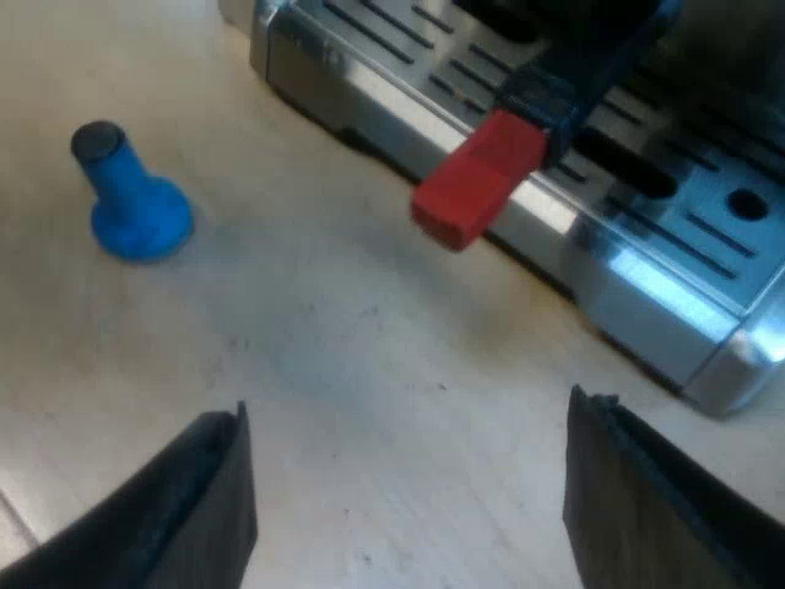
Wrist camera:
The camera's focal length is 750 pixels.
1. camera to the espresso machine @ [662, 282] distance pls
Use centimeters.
32.6 centimeters.
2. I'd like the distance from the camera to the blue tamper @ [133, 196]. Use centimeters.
36.4 centimeters from the camera.
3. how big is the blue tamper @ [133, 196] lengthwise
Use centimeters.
About 7.3 centimeters.
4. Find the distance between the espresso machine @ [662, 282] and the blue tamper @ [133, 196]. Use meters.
Around 0.249 meters, point to point.
